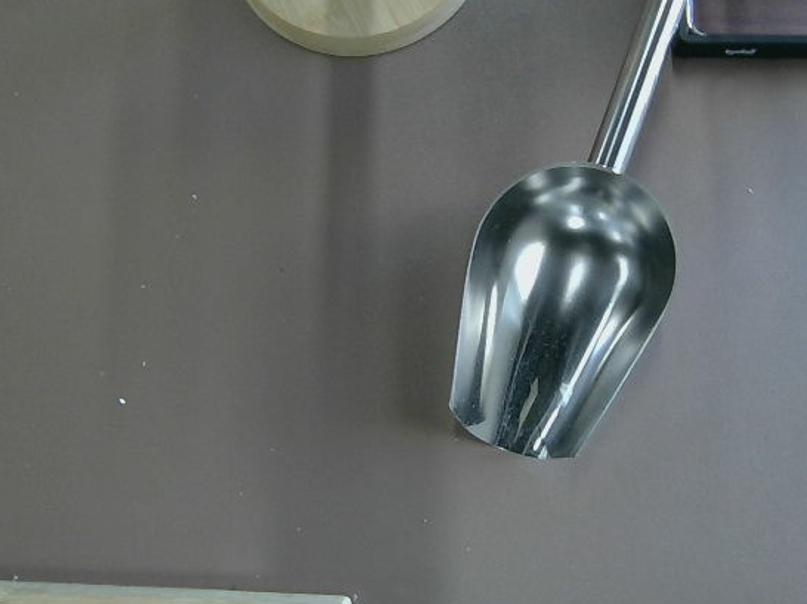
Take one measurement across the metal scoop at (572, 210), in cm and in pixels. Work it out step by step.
True span ≈ 8.0 cm
Opposite edges: (504, 193), (669, 234)
Span in pixels = sqrt((669 - 504)^2 + (234 - 193)^2) = 170 px
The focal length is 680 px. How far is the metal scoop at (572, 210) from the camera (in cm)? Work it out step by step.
Distance = focal length * true span / span in pixels = 680 * 8.0 / 170 = 32.0 cm
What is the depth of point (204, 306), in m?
0.38
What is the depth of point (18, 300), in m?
0.38
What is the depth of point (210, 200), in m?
0.38
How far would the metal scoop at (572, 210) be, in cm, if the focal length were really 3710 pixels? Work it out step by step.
Distance = focal length * true span / span in pixels = 3710 * 8.0 / 170 = 174.6 cm
